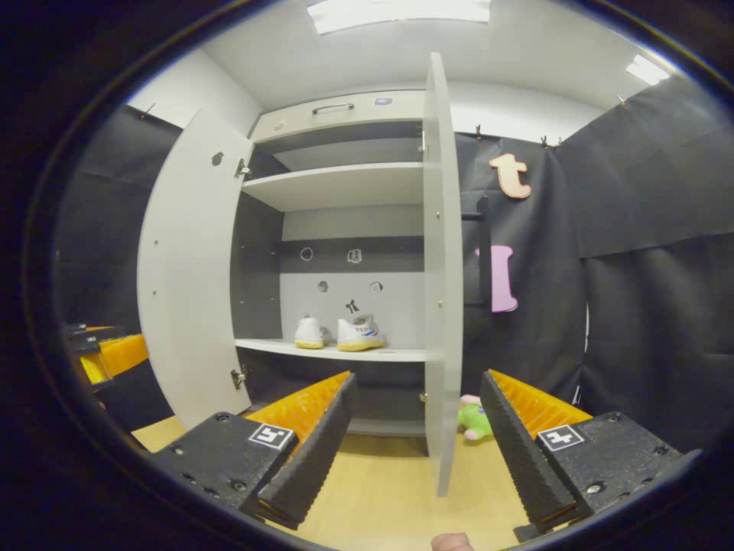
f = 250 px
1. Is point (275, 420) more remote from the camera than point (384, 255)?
No.
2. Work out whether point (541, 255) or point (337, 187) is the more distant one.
Point (541, 255).
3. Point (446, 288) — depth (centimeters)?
Around 18.8 centimetres.
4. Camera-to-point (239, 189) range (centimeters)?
Around 53.0 centimetres.
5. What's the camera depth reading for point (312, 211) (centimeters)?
Around 78.1 centimetres.
